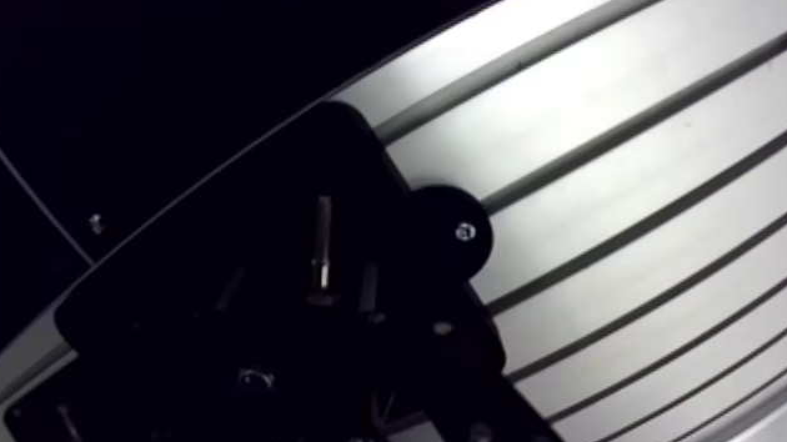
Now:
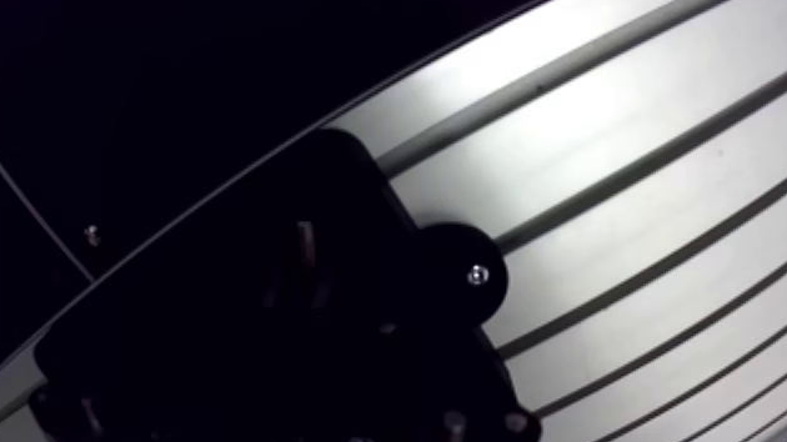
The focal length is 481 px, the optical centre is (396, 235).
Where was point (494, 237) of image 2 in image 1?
[479, 199]
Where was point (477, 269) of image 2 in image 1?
[464, 226]
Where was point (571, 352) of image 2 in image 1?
[555, 310]
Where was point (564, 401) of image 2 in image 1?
[551, 359]
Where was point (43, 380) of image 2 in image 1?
[65, 345]
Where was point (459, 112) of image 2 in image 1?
[447, 86]
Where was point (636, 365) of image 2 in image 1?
[618, 325]
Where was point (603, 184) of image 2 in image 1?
[580, 151]
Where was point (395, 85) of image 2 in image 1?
[392, 62]
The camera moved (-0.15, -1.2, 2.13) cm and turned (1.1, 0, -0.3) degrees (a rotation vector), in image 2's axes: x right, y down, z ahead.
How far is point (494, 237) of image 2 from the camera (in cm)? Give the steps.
Same point in image 1: (479, 199)
Lens distortion: small
Corrected for the turn = (479, 199) rotated by (-1.1, 0, 0.3) degrees = (479, 209)
Shift in y = 209 - 237 = -28 px
Pixels from centre = 209 - 235 = -26 px
Depth = (focal length · move down - pixels from centre · move ahead) / shift = (481 · (-1.2) - (-26) · 2.13) / (-28) = (-577.2 - (-55.38)) / (-28) = -521.82 / (-28) = 18.6 cm
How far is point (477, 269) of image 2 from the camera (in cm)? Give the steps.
Same point in image 1: (464, 226)
Lens distortion: small
Corrected for the turn = (464, 226) rotated by (-1.1, 0, 0.3) degrees = (464, 236)
Shift in y = 236 - 269 = -33 px
Pixels from centre = 236 - 235 = 1 px
Depth = (focal length · move down - pixels from centre · move ahead) / shift = (481 · (-1.2) - 1 · 2.13) / (-33) = (-577.2 - 2.13) / (-33) = -579.33 / (-33) = 17.6 cm
